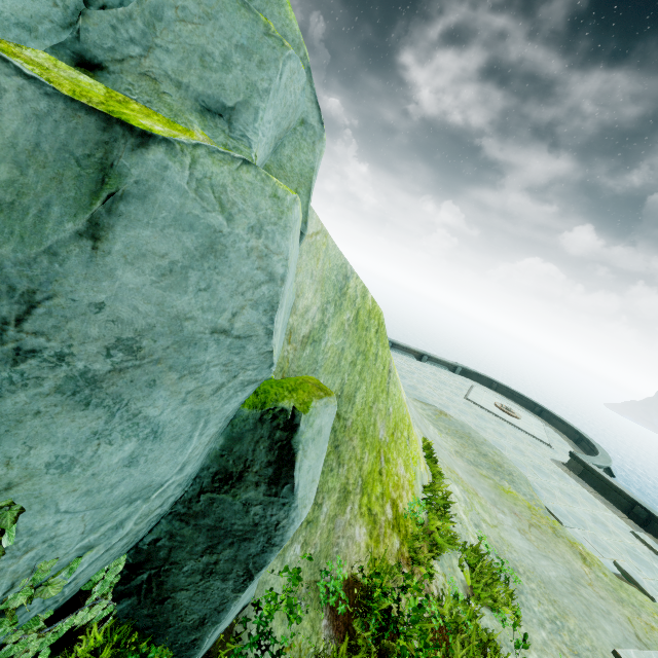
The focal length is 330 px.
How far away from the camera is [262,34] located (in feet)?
7.82

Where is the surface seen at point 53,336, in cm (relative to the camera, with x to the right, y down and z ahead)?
(-142, 4, 170)

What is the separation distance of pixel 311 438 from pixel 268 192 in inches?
84.8

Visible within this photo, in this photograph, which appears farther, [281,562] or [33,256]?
[281,562]

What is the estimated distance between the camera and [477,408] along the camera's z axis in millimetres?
21750

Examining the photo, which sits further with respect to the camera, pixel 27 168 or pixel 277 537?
pixel 277 537

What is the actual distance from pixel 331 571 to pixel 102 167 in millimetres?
5108

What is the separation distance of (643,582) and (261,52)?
54.8ft

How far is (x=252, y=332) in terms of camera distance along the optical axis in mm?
2371

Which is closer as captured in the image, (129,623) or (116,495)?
(116,495)

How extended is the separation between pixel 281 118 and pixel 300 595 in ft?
17.6

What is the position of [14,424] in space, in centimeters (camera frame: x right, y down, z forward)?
(-168, 51, 176)

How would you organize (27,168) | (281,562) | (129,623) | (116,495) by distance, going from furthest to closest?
(281,562), (129,623), (116,495), (27,168)

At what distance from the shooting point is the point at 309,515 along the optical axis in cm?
459

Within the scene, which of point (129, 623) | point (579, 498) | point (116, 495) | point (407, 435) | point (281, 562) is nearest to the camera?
point (116, 495)

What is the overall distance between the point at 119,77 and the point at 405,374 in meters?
21.7

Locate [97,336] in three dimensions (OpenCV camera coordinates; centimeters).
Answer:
(-127, 4, 180)

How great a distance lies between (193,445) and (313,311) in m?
2.70

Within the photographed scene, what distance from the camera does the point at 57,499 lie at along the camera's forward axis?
200cm

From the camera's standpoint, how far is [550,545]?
9438 millimetres

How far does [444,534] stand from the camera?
644 centimetres

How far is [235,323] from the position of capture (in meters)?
2.24

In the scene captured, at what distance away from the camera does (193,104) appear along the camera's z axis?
2234 mm
